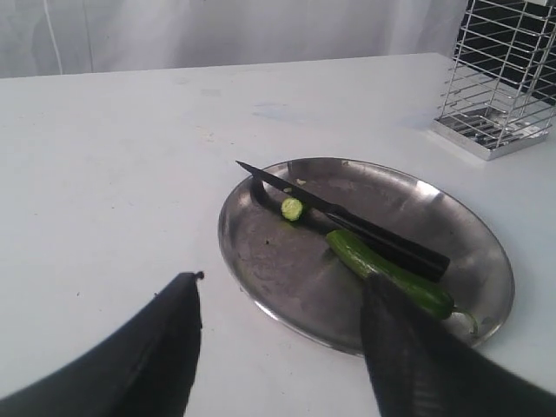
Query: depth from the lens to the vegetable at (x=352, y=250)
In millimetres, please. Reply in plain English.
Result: From the viewpoint of this photo, the vegetable at (x=352, y=250) is 341mm away.
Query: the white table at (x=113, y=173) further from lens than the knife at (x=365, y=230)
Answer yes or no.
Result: Yes.
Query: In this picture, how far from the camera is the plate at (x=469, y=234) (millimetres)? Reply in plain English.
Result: From the lens, the plate at (x=469, y=234) is about 386mm away.
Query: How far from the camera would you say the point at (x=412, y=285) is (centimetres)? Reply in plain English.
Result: The point at (x=412, y=285) has a depth from the camera of 31.0cm.
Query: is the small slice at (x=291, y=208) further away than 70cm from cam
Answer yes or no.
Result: No.
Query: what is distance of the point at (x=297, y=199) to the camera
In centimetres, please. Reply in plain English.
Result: The camera sees the point at (x=297, y=199) at a depth of 39.9cm.
